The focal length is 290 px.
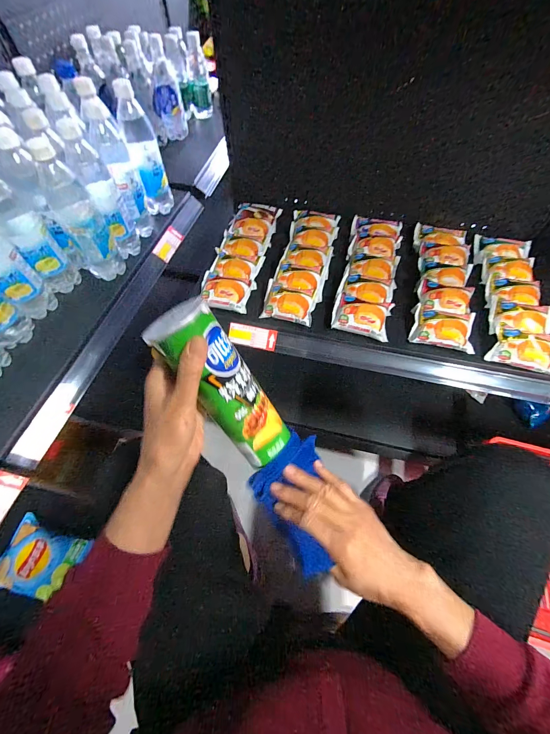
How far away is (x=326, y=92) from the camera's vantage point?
1.883ft

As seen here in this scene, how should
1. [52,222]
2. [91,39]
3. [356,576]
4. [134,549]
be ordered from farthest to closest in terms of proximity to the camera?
[91,39] > [52,222] > [356,576] > [134,549]

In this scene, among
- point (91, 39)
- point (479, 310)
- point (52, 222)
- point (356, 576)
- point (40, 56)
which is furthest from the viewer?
point (91, 39)

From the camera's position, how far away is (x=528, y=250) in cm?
63.0

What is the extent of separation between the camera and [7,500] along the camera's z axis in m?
0.409

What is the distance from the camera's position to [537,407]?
2.430 feet

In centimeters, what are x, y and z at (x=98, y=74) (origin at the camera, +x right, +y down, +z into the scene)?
(-44.7, -74.1, 74.1)

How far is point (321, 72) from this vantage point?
1.819 ft

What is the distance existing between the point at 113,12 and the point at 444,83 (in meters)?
0.922

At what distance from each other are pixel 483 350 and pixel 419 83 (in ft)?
1.654

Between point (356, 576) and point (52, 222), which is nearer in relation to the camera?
point (356, 576)

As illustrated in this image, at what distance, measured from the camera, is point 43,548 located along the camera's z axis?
1.955ft

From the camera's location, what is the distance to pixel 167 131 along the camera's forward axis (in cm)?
81.3

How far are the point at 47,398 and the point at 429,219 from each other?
83.6cm

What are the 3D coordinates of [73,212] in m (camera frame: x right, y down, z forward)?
(-0.337, -0.258, 0.489)

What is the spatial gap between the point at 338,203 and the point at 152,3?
0.927 metres

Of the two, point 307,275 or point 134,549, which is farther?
point 307,275

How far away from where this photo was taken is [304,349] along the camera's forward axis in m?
0.778

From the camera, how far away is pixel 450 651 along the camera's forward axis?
28.9cm

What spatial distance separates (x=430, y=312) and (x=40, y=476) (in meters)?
0.893

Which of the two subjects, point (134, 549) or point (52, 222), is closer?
point (134, 549)

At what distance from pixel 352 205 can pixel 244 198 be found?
0.255m

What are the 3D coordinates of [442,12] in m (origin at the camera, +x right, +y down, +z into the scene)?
(0.269, -0.570, 0.470)
